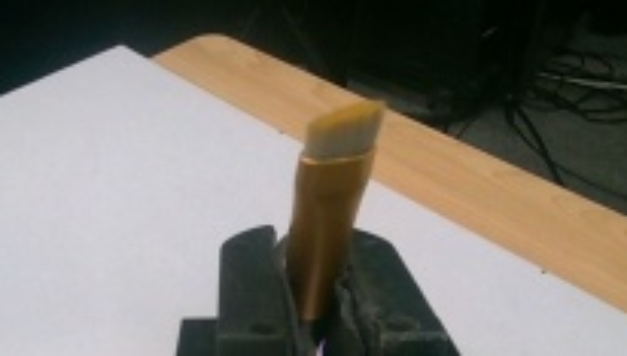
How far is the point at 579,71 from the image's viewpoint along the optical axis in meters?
1.864

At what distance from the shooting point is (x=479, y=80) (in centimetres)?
166.2

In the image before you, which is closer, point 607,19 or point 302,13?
point 302,13

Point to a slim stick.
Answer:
[327,202]

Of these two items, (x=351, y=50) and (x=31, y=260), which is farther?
(x=351, y=50)

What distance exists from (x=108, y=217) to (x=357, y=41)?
4.334ft

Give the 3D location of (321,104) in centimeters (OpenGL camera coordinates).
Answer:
(0.5, 5.7, -54.1)

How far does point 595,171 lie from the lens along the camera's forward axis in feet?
5.146

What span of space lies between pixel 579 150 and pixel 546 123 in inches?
4.88

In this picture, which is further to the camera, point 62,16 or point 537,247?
point 62,16

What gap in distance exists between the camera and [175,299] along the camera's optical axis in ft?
1.142

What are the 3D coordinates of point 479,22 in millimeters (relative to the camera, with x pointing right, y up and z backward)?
(357, 336, -1530)

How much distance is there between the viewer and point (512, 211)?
438 millimetres

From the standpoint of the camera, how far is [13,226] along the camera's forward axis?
1.282 feet

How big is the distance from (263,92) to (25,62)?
2.211 feet

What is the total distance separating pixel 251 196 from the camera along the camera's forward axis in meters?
0.418

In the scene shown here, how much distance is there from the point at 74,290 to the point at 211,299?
77 millimetres

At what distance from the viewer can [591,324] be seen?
0.343 metres
